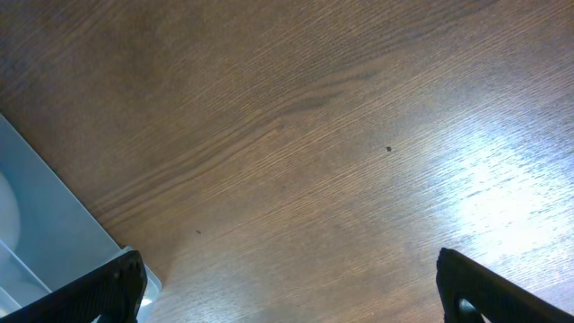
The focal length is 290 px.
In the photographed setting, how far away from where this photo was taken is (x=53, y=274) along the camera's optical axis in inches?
14.35

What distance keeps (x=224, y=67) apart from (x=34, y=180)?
258mm

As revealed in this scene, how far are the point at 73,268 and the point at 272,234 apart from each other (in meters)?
0.257

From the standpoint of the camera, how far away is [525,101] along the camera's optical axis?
10.16 inches

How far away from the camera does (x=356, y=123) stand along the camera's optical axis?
27.8 centimetres

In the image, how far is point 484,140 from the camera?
0.888 feet

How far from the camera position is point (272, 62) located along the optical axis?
0.270 metres

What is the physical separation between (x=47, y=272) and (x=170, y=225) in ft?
0.616

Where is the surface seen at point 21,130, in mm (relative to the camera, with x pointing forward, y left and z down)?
(315, 288, -33)

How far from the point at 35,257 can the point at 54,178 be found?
0.392 feet

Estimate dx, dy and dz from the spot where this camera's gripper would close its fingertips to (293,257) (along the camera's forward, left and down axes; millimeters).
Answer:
(230, -11, 74)

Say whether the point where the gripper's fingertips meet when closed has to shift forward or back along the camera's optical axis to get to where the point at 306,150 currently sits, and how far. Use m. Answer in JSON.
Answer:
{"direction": "forward", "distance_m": 0.195}

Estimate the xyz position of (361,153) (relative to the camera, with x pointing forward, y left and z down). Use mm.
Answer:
(285, -76, -7)

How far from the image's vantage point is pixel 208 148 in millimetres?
299

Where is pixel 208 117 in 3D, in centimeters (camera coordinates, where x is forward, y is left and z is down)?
(29.1, 7.6, -4.2)

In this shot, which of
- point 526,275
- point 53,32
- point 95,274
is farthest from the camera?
point 526,275

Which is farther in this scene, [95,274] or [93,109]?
[93,109]

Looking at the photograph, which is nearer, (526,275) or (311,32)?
(311,32)

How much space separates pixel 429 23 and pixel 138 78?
0.899 ft

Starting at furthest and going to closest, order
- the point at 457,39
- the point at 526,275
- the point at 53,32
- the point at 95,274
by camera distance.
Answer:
the point at 526,275, the point at 53,32, the point at 457,39, the point at 95,274

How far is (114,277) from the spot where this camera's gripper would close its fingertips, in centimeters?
5.0

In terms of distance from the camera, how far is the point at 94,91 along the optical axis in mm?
294

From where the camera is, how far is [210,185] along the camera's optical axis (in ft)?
1.019

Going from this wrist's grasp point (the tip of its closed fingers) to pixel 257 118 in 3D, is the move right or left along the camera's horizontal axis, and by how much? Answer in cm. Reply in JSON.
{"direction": "left", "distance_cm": 2.6}

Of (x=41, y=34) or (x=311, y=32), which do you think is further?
(x=41, y=34)

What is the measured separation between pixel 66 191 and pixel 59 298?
32.8 centimetres

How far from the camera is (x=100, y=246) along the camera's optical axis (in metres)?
0.346
